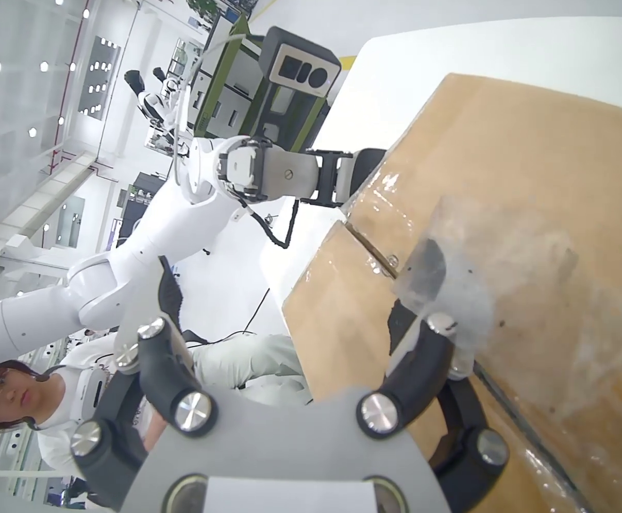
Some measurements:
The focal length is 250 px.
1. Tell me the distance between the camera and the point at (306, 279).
8.9 inches.
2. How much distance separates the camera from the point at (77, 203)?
190.3 inches.
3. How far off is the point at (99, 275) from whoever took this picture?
14.6 inches.
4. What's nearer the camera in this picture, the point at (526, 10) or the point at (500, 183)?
The point at (500, 183).
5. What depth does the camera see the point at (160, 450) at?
2.0 inches.
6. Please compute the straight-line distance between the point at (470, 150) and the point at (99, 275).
19.6 inches.
